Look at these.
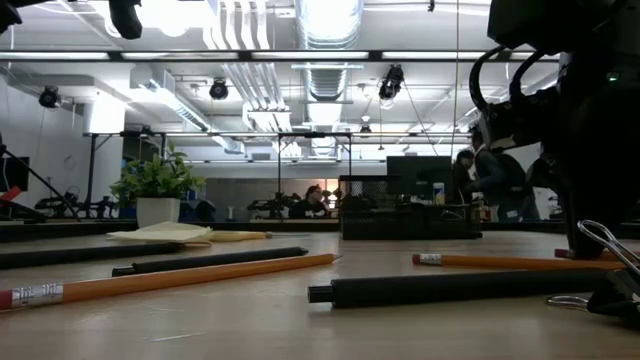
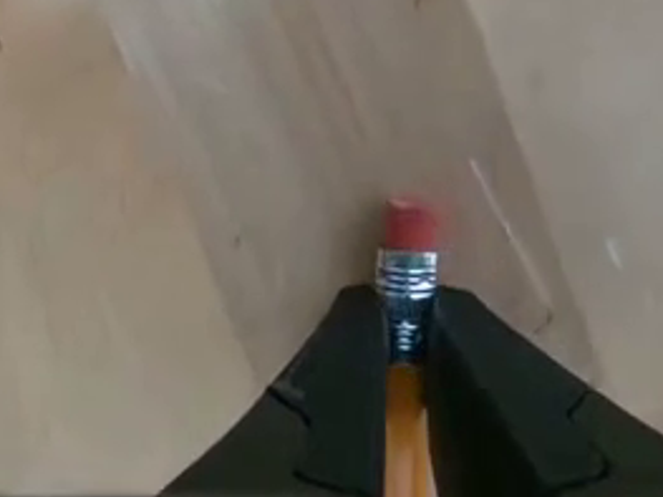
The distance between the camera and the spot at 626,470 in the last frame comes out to 6.3 cm.
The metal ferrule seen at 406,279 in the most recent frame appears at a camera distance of 10.0 cm.
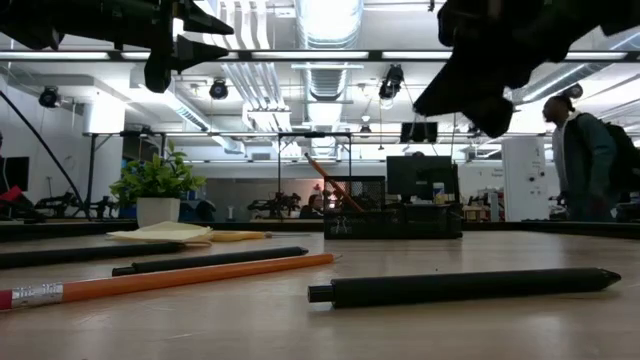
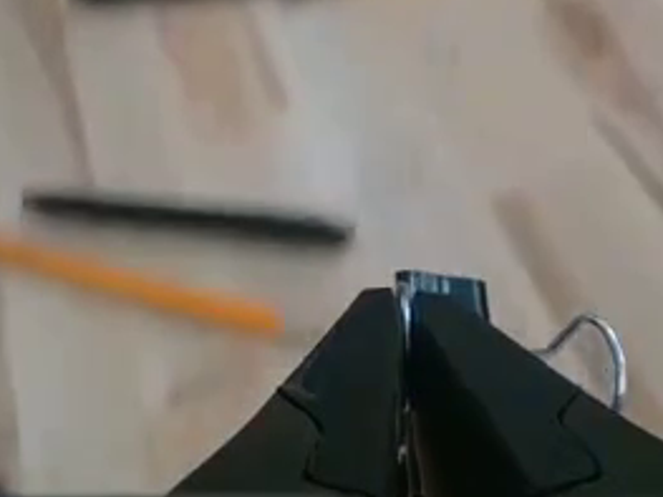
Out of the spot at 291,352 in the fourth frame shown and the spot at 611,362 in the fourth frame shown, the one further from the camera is the spot at 291,352 in the fourth frame shown.
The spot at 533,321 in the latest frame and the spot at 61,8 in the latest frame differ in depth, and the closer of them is the spot at 533,321 in the latest frame.
